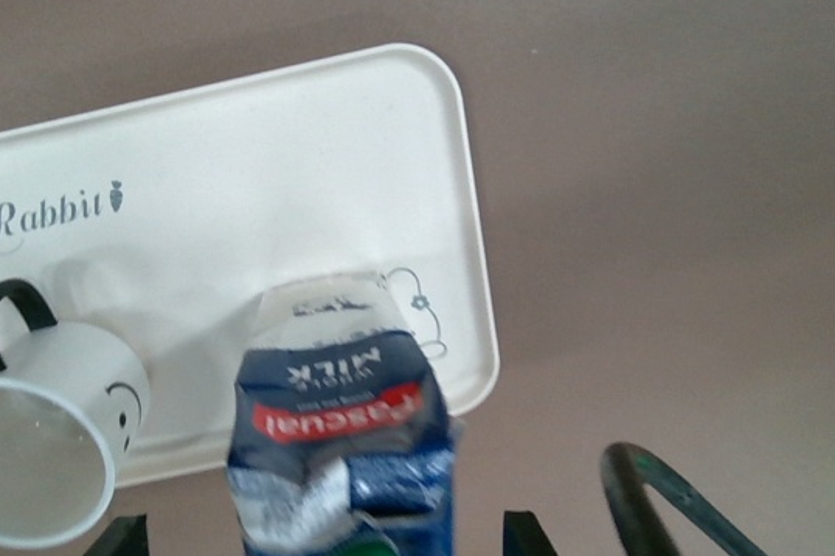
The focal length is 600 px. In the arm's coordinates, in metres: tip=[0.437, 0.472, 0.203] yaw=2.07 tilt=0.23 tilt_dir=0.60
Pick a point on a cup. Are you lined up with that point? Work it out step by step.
Cup: pixel (17, 448)
Spot straight below the gripper: (325, 514)
Gap right in the image ≈ -0.181 m
Gap up in the image ≈ -0.078 m (measured parallel to the ground, though from here the point appears above the landing spot)
Image right, in the arm's axes = (cos(yaw), sin(yaw)) = (cos(2.07), sin(2.07)) = (-0.479, 0.878)
Image up, in the arm's axes = (-sin(yaw), cos(yaw)) = (-0.878, -0.479)
Move = gap right * image right + gap up * image up = -0.181 * (-0.479, 0.878) + (-0.078) * (-0.878, -0.479) = (0.155, -0.122) m
Target = tip + move = (0.437, 0.472) + (0.155, -0.122) = (0.592, 0.350) m
Length of the move = sqrt(0.155^2 + (-0.122)^2) = 0.197 m
Lined up (within 0.02 m)? 0.197 >= 0.02, so no
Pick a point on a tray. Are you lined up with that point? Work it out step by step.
Tray: pixel (152, 215)
Spot straight below the gripper: (325, 514)
Gap right in the image ≈ -0.099 m
Gap up in the image ≈ 0.047 m
Image right, in the arm's axes = (cos(yaw), sin(yaw)) = (cos(2.07), sin(2.07)) = (-0.479, 0.878)
Image up, in the arm's axes = (-sin(yaw), cos(yaw)) = (-0.878, -0.479)
Move = gap right * image right + gap up * image up = -0.099 * (-0.479, 0.878) + 0.047 * (-0.878, -0.479) = (0.006, -0.109) m
Target = tip + move = (0.437, 0.472) + (0.006, -0.109) = (0.443, 0.363) m
Length of the move = sqrt(0.006^2 + (-0.109)^2) = 0.109 m
Lined up (within 0.02 m)? 0.109 >= 0.02, so no
